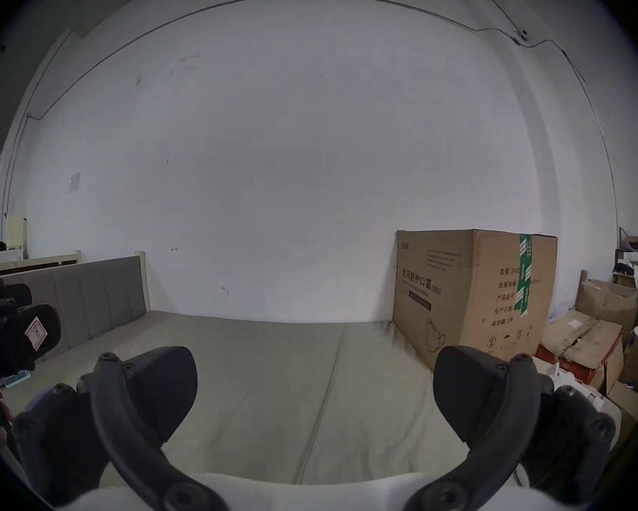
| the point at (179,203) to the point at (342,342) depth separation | 15.5 cm |
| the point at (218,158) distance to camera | 101.1 cm |
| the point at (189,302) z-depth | 108.5 cm |
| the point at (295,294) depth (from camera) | 109.3 cm |
